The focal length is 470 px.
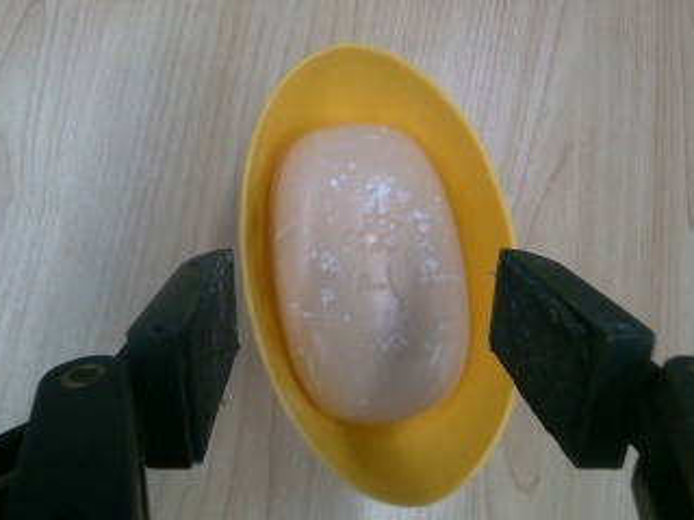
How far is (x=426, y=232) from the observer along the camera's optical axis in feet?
0.439

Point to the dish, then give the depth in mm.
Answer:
(369, 63), 143 mm

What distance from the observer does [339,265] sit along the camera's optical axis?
0.387ft

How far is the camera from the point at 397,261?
12.6cm

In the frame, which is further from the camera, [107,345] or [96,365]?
[107,345]

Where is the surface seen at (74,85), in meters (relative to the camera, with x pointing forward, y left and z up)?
(0.181, 0.108, 0.069)

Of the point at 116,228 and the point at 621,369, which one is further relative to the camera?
the point at 116,228

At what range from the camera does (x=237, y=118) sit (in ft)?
0.611

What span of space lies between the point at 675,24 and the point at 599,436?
229 mm

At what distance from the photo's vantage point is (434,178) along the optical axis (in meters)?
0.142

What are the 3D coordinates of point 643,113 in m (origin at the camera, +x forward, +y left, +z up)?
(0.211, -0.130, 0.064)

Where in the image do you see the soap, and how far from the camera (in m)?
(369, 269), 0.119 m

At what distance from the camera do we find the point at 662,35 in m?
0.219

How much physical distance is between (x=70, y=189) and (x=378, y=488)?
0.151 metres

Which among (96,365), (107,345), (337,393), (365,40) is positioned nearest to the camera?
(96,365)

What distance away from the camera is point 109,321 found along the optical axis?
168 mm

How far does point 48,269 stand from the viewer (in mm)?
168

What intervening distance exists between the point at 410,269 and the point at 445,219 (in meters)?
0.019

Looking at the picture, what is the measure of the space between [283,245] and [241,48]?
114 mm
